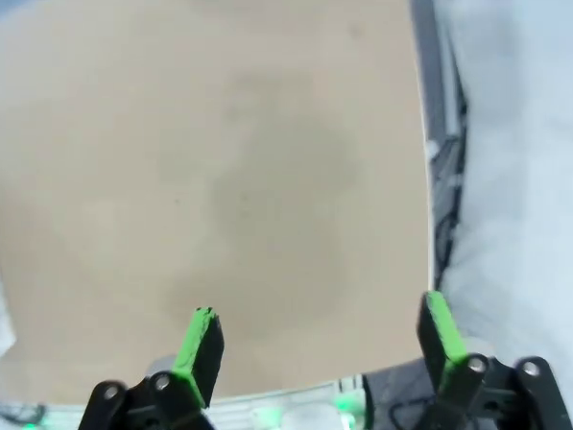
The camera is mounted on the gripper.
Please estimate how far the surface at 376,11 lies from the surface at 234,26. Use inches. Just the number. 6.4
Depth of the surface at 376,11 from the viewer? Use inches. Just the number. 13.6
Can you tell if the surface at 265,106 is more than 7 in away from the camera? yes
